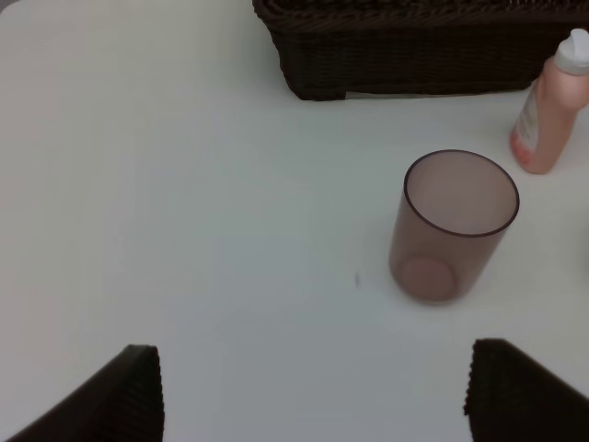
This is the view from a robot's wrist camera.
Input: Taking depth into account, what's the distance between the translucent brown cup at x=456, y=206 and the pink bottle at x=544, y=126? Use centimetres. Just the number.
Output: 12.5
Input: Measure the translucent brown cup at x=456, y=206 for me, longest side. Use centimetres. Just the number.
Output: 10.6
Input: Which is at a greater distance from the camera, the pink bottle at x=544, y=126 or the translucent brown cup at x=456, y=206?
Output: pink bottle
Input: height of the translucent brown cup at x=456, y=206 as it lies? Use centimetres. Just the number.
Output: 9.8
